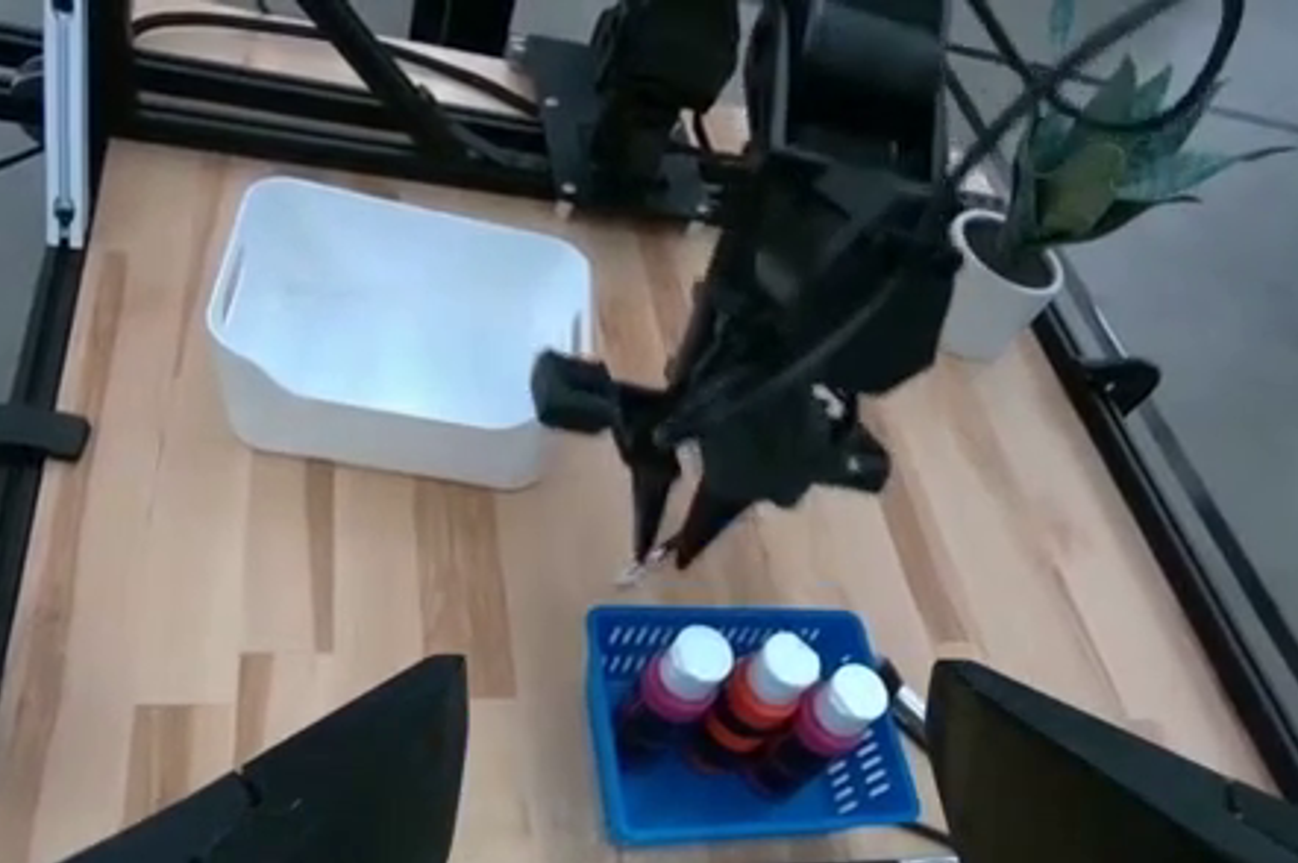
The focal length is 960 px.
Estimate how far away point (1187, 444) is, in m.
2.367
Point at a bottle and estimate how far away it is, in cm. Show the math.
Location: (679, 679)
Opposite edges: (641, 676), (699, 717)
Size in the image = √((699 − 641)² + (717 − 676)²) = 71 px
True size ≈ 3.1 cm
Depth = focal length × true size / size in the image = 960 × 3.1 / 71 = 41.9 cm
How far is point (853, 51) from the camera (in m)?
0.372
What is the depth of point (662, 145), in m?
0.713
